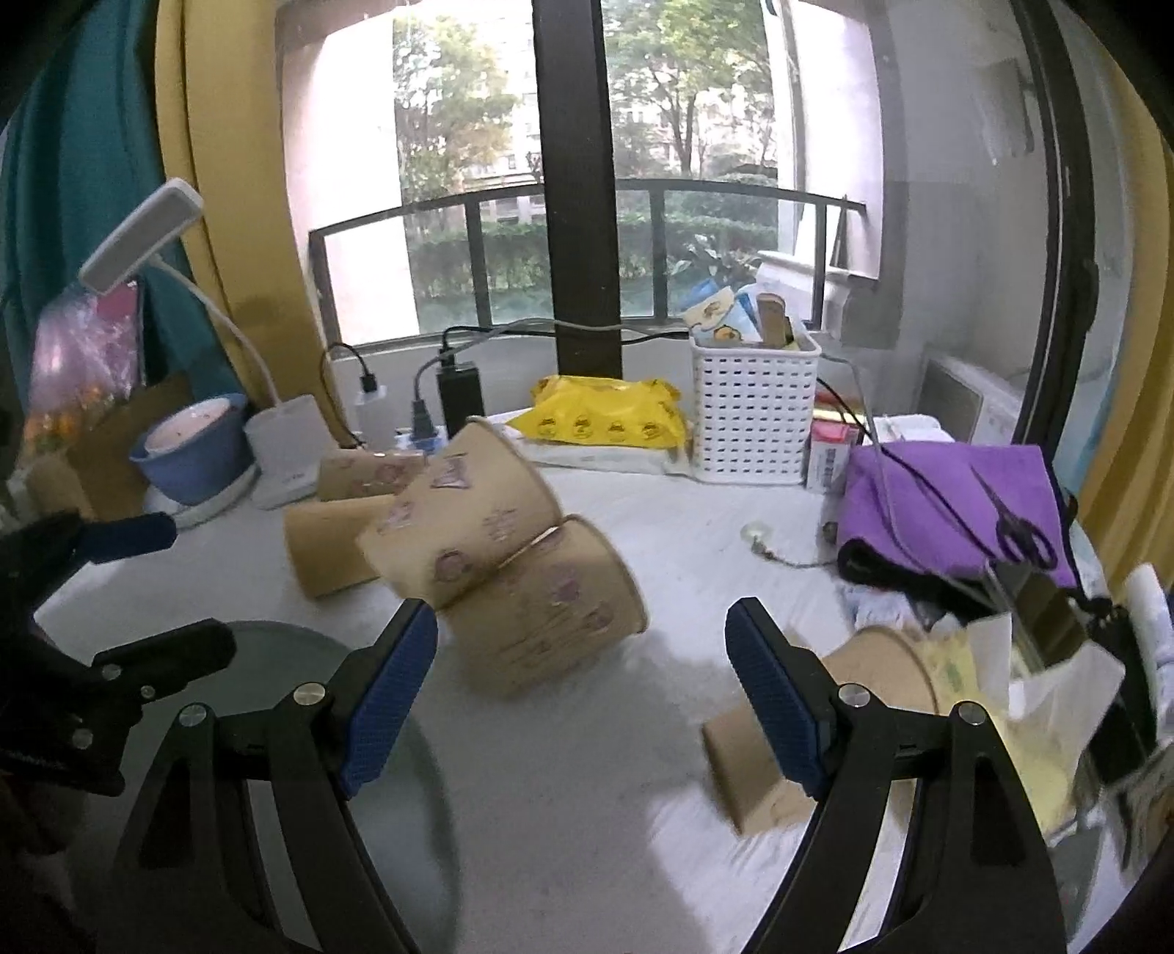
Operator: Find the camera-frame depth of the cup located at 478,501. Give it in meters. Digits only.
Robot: 0.194
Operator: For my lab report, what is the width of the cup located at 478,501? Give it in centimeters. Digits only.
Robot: 5.6
